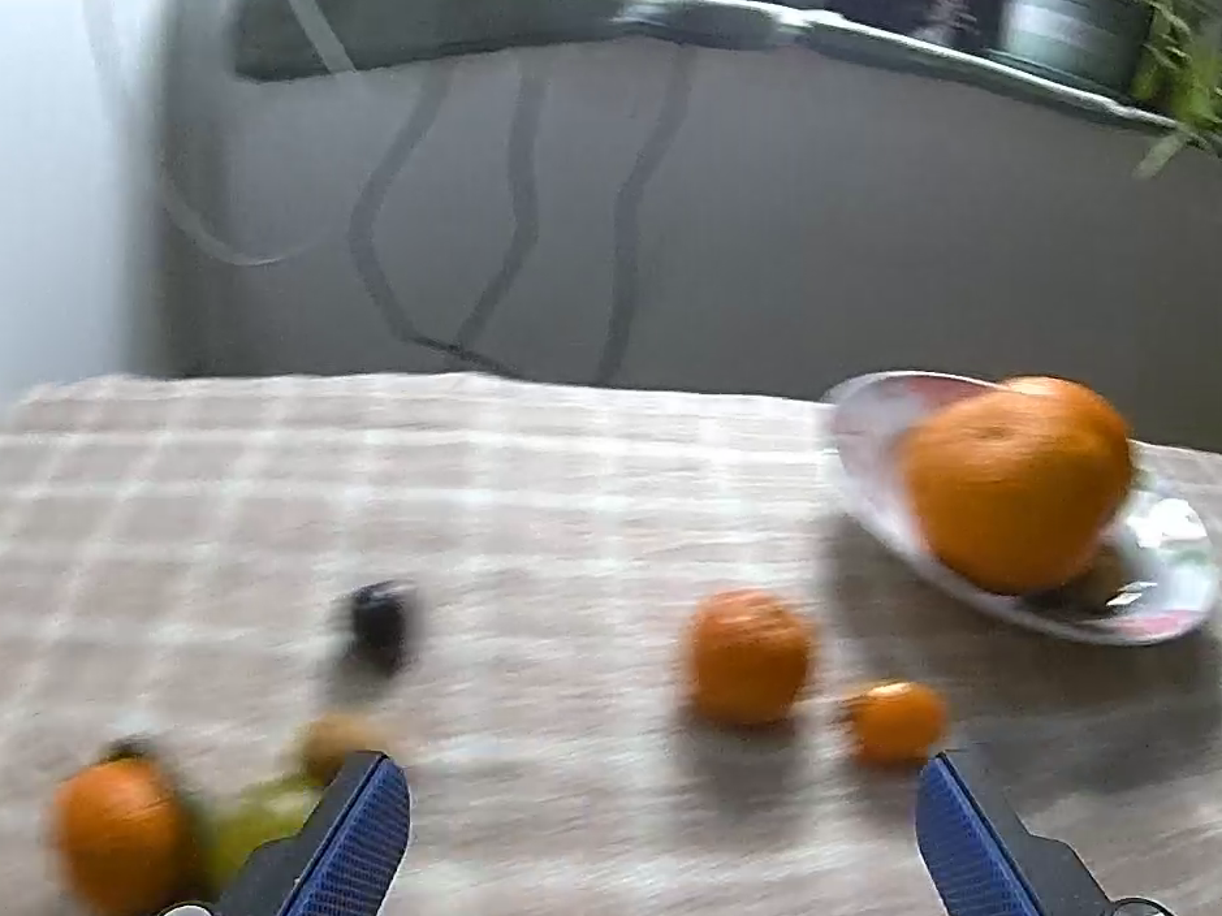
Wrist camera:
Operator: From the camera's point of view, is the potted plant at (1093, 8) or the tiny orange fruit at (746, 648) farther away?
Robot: The potted plant, I'd say.
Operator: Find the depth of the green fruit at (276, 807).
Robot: 16 cm.
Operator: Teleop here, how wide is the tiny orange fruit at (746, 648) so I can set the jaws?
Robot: I'd put it at 3 cm.
